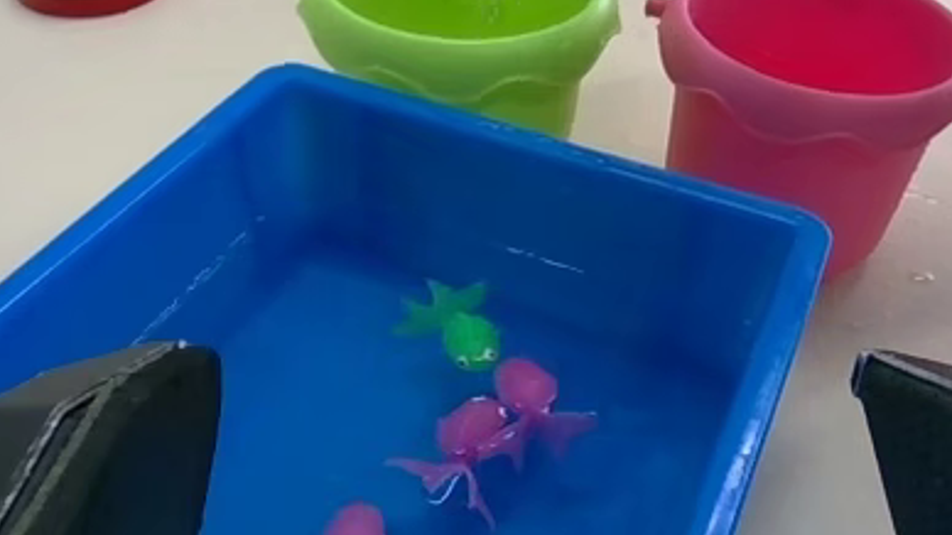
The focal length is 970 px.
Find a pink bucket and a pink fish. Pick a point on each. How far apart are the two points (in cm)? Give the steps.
Pink bucket: at (810, 121), depth: about 33.0 cm
Pink fish: at (479, 430), depth: about 29.1 cm
Difference in the image plane: about 15.1 cm
Depth difference = 33.0 - 29.1 = 3.9 cm
Distance = sqrt(difference in the image plane^2 + depth difference^2) = sqrt(15.1^2 + 3.9^2) = 15.6 cm
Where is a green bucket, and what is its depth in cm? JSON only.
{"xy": [489, 72], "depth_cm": 34.0}
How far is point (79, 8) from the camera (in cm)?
53.8
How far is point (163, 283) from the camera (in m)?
0.30
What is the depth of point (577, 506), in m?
0.29
